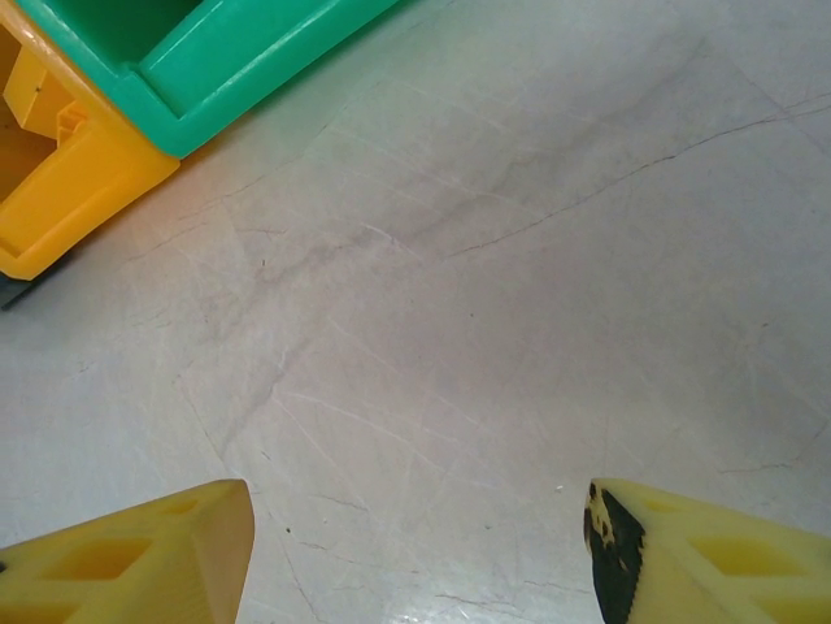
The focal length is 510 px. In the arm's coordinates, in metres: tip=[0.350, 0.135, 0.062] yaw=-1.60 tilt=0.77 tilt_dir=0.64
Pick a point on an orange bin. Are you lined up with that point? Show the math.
Orange bin: at (75, 161)
Going straight down, the gripper lands at: (514, 464)
Gap right in the image ≈ -0.147 m
Gap up in the image ≈ 0.102 m
Image right, in the arm's axes = (cos(yaw), sin(yaw)) = (cos(-1.60), sin(-1.60)) = (-0.029, -1.000)
Image up, in the arm's axes = (-sin(yaw), cos(yaw)) = (1.000, -0.029)
Move = gap right × image right + gap up × image up = -0.147 × (-0.029, -1.000) + 0.102 × (1.000, -0.029) = (0.106, 0.144) m
Goal = tip + move = (0.350, 0.135) + (0.106, 0.144) = (0.456, 0.279) m
Distance to move = √(0.106² + 0.144²) = 0.179 m
Lined up (within 0.02 m)? 0.179 ≥ 0.02, so no
